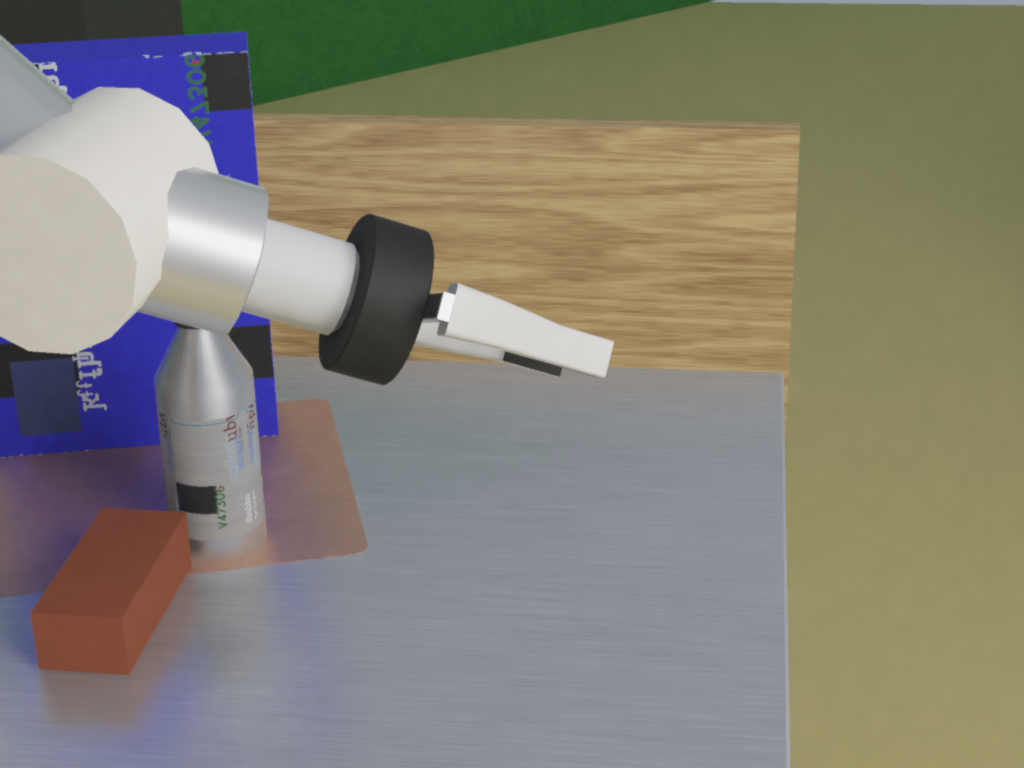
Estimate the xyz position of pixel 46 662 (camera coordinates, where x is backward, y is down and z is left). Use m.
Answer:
(-1.112, 0.163, 0.273)

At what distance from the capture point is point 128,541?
1170 millimetres

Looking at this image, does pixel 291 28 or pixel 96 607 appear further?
pixel 291 28

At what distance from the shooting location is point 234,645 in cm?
113.5

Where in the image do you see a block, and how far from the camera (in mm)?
[112, 591], 1118 mm

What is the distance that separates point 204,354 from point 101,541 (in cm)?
13.1

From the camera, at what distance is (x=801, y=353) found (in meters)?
3.35

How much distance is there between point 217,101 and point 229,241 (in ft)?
1.64

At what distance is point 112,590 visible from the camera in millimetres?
1119

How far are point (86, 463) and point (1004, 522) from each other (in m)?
1.78

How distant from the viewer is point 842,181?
4150 mm

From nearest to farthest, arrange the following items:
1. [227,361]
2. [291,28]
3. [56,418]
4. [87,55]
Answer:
[227,361] < [87,55] < [56,418] < [291,28]

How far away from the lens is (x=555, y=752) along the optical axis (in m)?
1.03

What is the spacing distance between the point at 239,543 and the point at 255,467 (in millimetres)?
51

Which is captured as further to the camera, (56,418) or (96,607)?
(56,418)

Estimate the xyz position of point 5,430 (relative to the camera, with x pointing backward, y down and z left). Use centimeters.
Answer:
(-135.1, 3.3, 36.0)

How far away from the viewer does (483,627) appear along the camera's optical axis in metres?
1.15

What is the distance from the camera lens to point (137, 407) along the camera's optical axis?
4.453ft
